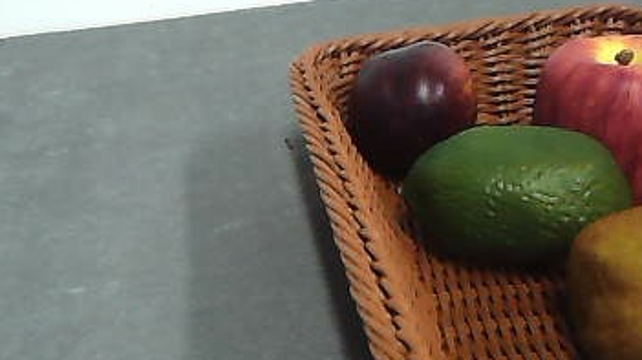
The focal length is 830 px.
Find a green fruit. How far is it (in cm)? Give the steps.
Location: (498, 196)
Opposite edges: (403, 195), (630, 195)
Apparent span = 630 - 403 = 227 px
Real span ~ 8.4 cm
Distance = focal length * real span / apparent span = 830 * 8.4 / 227 = 30.7 cm
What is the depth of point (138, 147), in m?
0.498
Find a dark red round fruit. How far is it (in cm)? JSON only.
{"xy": [414, 97], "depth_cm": 37.6}
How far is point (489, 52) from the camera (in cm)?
43.2
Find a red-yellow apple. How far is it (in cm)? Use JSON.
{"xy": [637, 92], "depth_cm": 32.6}
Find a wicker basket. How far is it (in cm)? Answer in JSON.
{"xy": [470, 344], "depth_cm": 29.9}
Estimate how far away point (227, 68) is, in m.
0.598
